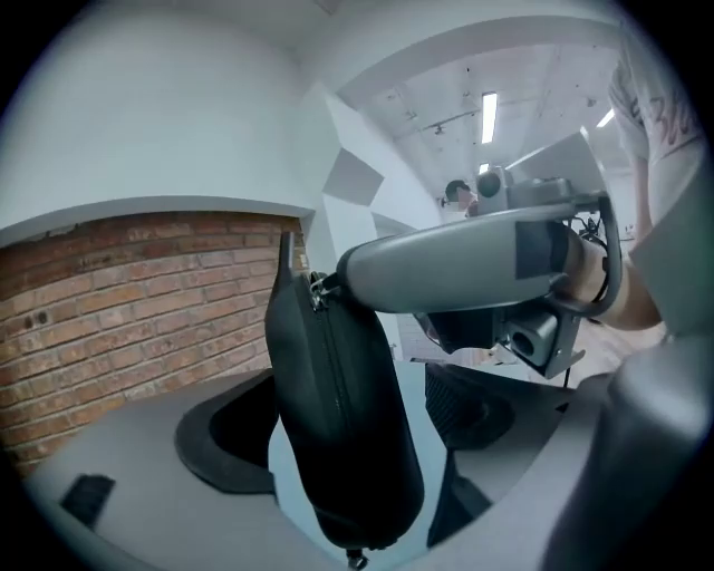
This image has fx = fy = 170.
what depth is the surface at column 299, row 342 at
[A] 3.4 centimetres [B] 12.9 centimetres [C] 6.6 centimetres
C
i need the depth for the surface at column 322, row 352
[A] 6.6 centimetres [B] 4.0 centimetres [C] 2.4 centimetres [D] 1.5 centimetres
A
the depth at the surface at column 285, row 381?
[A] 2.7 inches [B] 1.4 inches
A
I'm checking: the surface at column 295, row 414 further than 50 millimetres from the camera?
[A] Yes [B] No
A
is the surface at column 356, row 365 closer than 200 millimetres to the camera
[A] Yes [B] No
A
